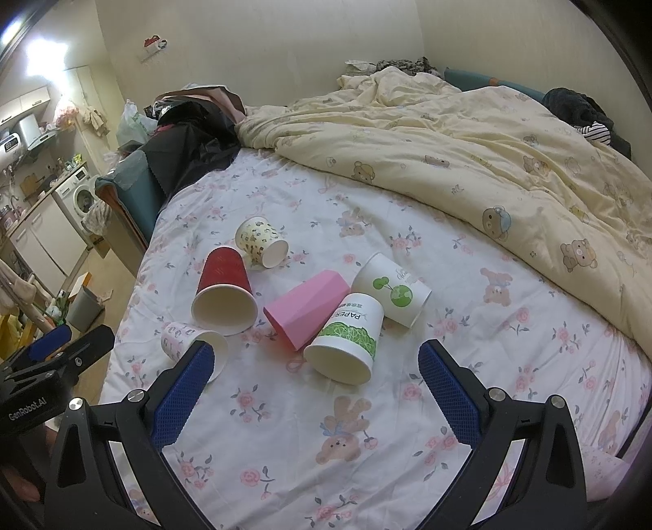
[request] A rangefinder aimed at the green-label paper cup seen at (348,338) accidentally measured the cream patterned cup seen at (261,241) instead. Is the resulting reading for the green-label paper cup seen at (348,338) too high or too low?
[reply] Too high
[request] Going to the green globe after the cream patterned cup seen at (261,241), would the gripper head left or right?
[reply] Right
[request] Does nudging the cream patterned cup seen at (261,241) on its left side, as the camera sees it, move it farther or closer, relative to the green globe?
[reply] Closer
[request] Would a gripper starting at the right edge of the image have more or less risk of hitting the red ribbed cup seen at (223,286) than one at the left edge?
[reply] Less
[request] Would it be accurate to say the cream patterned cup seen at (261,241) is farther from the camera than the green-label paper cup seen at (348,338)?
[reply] Yes
